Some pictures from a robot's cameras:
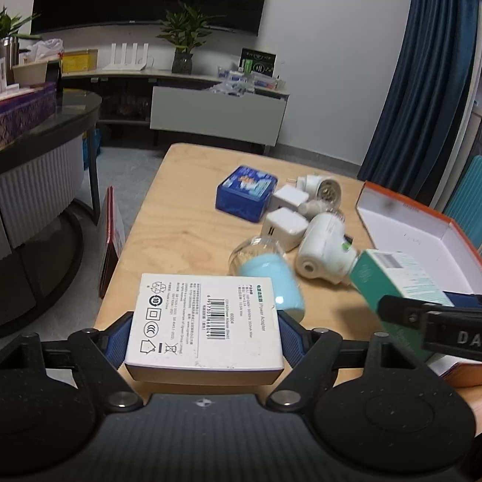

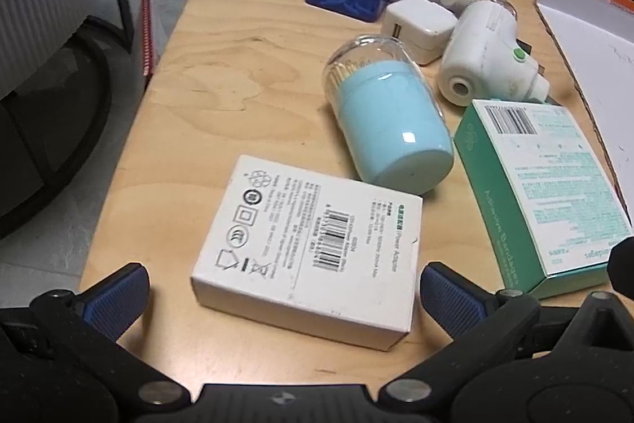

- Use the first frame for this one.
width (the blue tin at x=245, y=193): 0.06 meters.
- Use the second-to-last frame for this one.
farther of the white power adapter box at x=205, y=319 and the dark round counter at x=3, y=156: The dark round counter.
